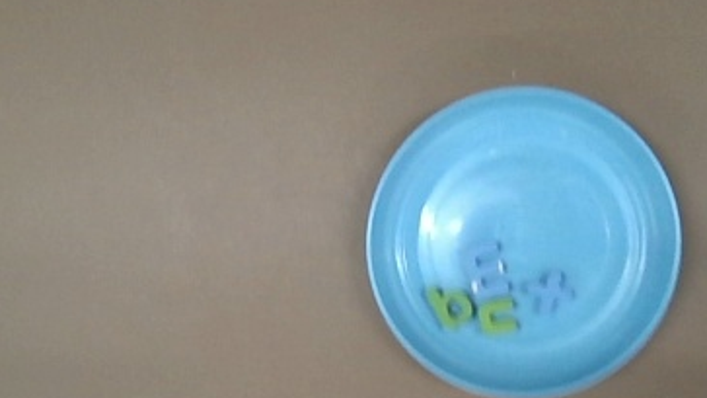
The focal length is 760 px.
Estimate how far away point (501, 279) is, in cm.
51.0
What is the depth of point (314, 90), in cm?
52.6
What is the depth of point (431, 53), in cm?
51.0
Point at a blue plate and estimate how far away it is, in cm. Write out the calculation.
Position in the image: (524, 242)
Edge pixels: (367, 243), (680, 243)
Span in pixels = 680 - 367 = 313 px
Real span ~ 20.1 cm
Depth = focal length * real span / span in pixels = 760 * 20.1 / 313 = 48.8 cm
